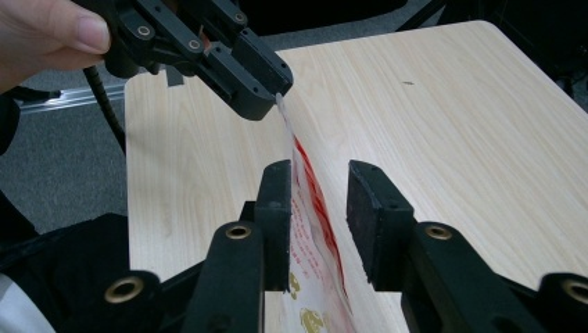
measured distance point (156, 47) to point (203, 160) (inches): 8
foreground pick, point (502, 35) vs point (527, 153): point (527, 153)
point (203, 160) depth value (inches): 14
